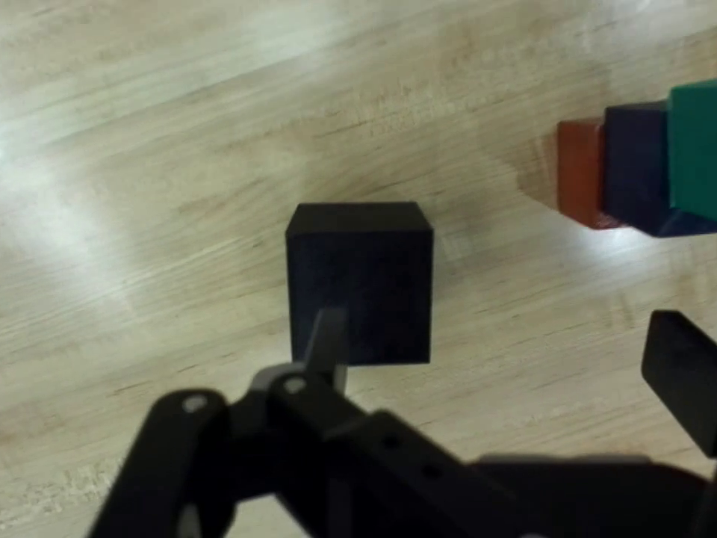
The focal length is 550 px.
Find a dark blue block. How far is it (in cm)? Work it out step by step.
Position in the image: (637, 129)
Edges: (658, 102), (671, 236)
Apparent span = √((671 − 658)² + (236 − 102)²) = 135 px
Real span ≈ 5.2 cm
Distance = focal length × real span ÷ apparent span = 550 × 5.2 ÷ 135 = 21.2 cm
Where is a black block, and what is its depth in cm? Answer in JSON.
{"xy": [358, 243], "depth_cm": 24.3}
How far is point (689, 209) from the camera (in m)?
0.20
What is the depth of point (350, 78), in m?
0.29
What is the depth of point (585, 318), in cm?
33.6
